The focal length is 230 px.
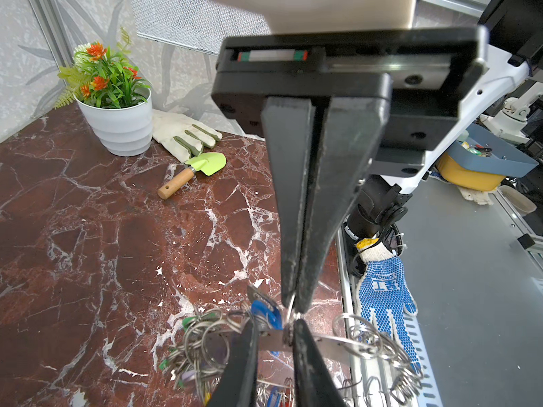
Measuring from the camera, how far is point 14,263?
0.34 meters

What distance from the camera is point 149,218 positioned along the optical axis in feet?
1.41

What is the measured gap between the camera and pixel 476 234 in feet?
1.86

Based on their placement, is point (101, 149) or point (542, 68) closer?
point (542, 68)

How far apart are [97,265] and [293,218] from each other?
0.40 meters

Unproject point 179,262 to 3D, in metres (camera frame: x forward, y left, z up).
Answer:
(0.387, 0.154, -0.092)

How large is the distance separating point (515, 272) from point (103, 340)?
801 mm

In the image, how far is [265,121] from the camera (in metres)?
0.09

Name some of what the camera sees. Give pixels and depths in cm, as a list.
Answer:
- desk (57, 229): 38.4 cm
- blue tag (267, 309): 11.3 cm

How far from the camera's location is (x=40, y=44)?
551mm

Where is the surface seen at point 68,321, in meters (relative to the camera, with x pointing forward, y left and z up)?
(0.309, 0.269, -0.146)

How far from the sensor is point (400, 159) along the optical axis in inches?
4.53

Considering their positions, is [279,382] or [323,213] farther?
[279,382]

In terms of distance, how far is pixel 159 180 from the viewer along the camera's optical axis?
1.613ft

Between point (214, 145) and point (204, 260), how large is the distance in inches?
11.79

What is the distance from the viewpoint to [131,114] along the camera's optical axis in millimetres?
445

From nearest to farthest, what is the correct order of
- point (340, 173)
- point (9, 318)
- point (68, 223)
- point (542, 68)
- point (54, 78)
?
1. point (340, 173)
2. point (542, 68)
3. point (9, 318)
4. point (68, 223)
5. point (54, 78)

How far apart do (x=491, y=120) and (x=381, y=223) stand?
1.07 meters
